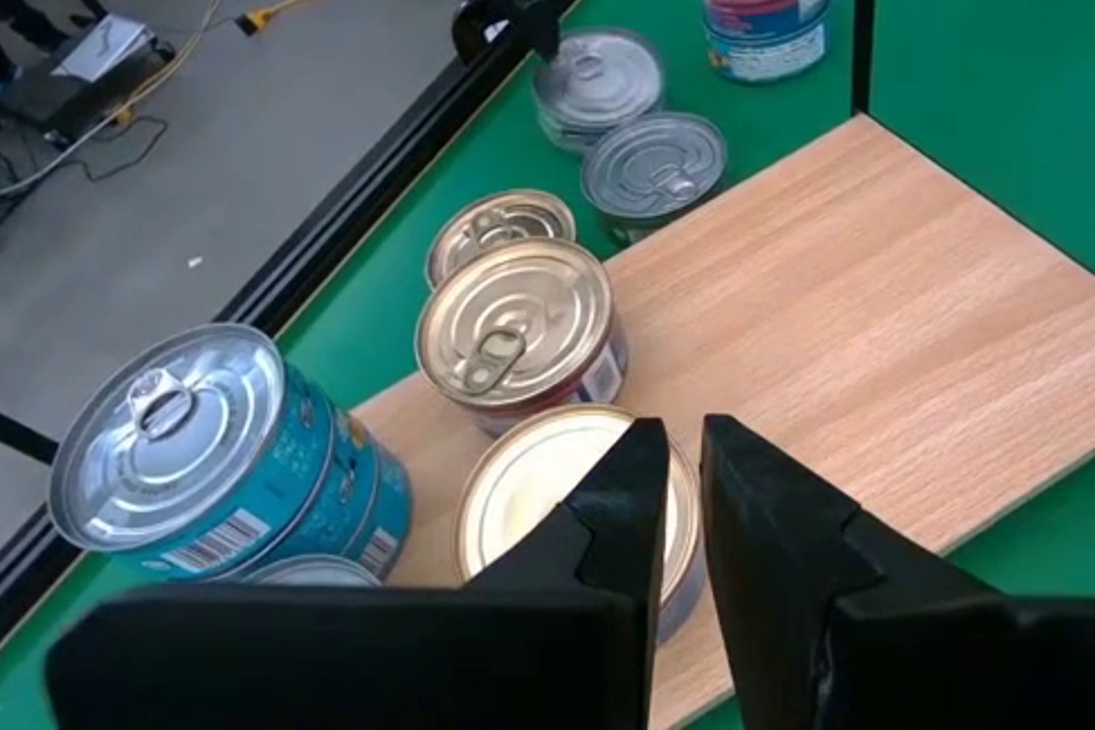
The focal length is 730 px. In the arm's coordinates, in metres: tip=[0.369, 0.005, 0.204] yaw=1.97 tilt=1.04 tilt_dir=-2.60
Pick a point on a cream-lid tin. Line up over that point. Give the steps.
Cream-lid tin: at (520, 484)
Spot straight below the gripper: below the picture
Error right in the picture: about -0.070 m
Error up in the picture: about 0.064 m
Picture right, in the arm's axes = (cos(yaw), sin(yaw)) = (cos(1.97), sin(1.97)) = (-0.389, 0.921)
Picture up, in the arm's axes = (-sin(yaw), cos(yaw)) = (-0.921, -0.389)
Move = error right * picture right + error up * picture up = -0.070 * (-0.389, 0.921) + 0.064 * (-0.921, -0.389) = (-0.032, -0.089) m
Target = tip + move = (0.369, 0.005) + (-0.032, -0.089) = (0.337, -0.084) m
Length of the move = sqrt((-0.032)^2 + (-0.089)^2) = 0.095 m
Lined up to begin with (within 0.02 m)? 0.095 >= 0.02, so no
